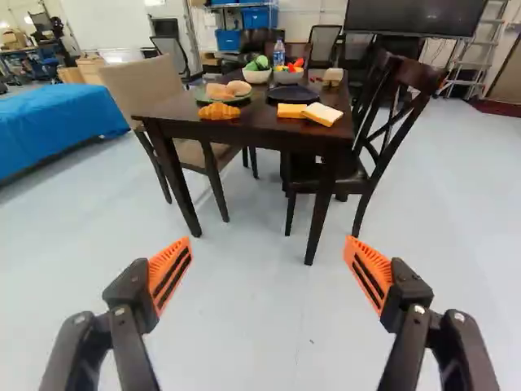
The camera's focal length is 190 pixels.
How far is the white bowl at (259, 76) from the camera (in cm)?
103.0
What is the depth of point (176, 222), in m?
1.26
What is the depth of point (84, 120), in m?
1.83
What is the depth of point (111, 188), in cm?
154.5
